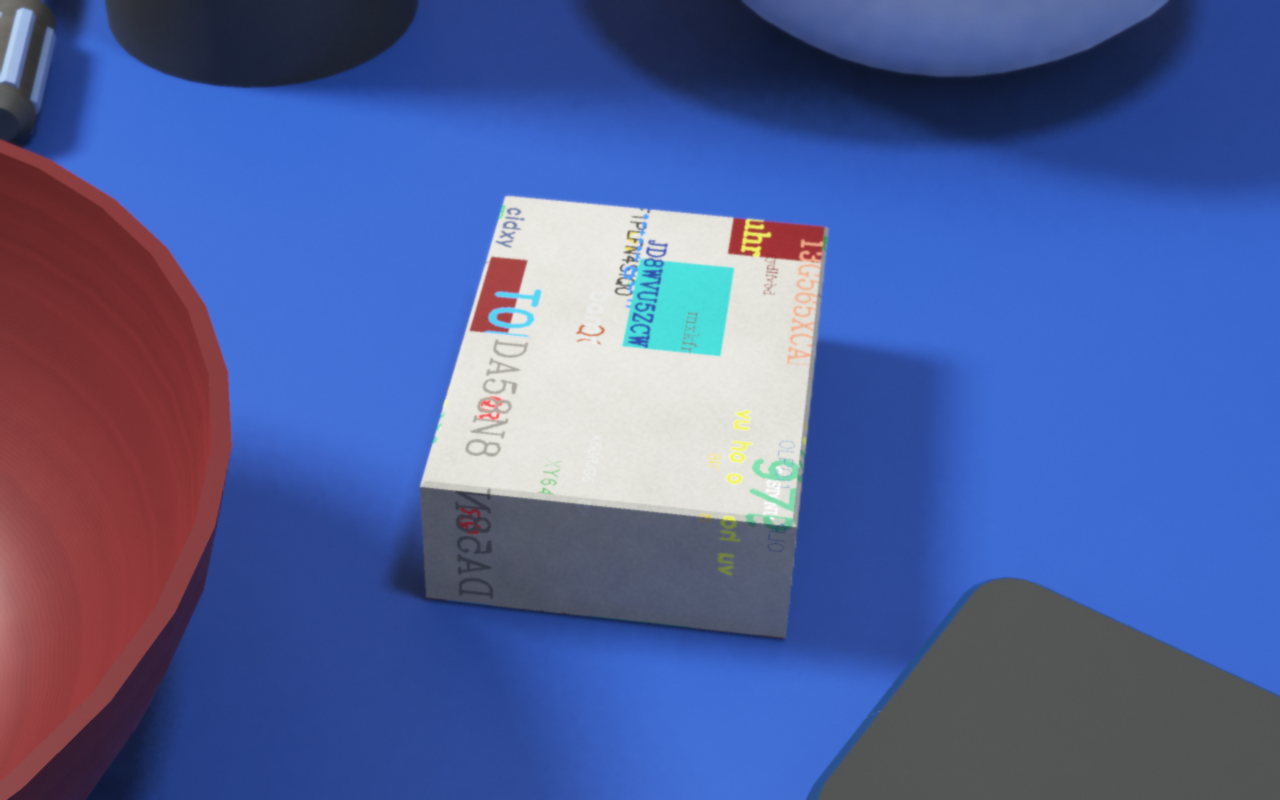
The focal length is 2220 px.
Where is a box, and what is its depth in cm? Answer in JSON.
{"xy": [629, 418], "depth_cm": 39.2}
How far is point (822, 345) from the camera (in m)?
0.454
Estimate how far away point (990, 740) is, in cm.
36.6
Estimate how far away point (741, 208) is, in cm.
48.9
